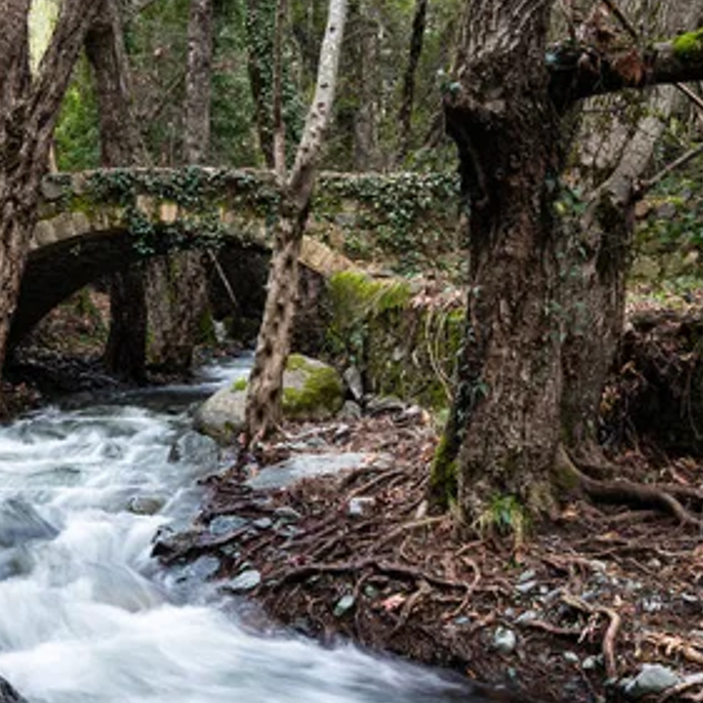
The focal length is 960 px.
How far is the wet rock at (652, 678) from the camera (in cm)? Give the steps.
Opposite edges: (623, 685), (681, 679)
True span ≈ 23.5 cm
Span in pixels = √((681 - 623)² + (685 - 679)²) = 58 px
Distance from the camera = focal length × true span / span in pixels = 960 × 23.5 / 58 = 389.0 cm
